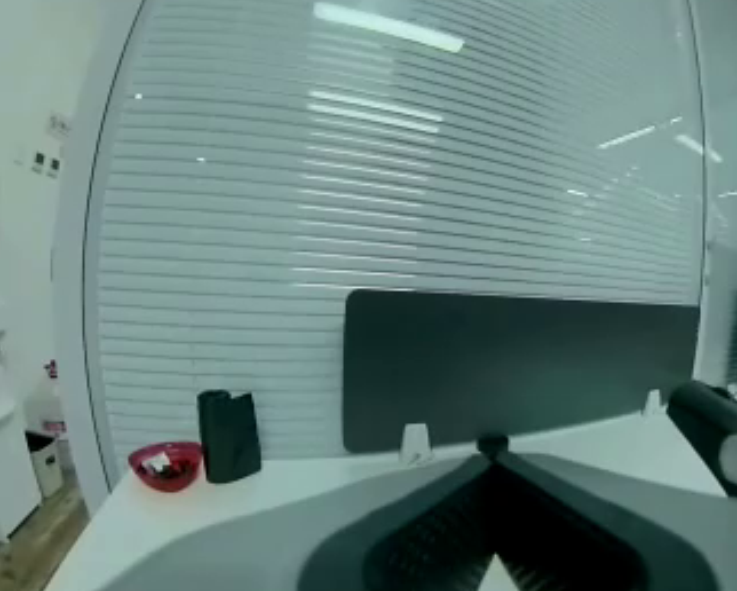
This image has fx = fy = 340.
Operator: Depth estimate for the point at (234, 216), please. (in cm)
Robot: 47.3 cm
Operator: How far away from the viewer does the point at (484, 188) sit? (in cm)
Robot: 50.7 cm
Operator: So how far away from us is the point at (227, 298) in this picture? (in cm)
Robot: 48.0 cm
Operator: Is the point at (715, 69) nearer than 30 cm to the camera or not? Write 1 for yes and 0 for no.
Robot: 0
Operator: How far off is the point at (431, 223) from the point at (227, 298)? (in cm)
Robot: 30.4 cm
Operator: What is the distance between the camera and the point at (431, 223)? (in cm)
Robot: 50.2 cm
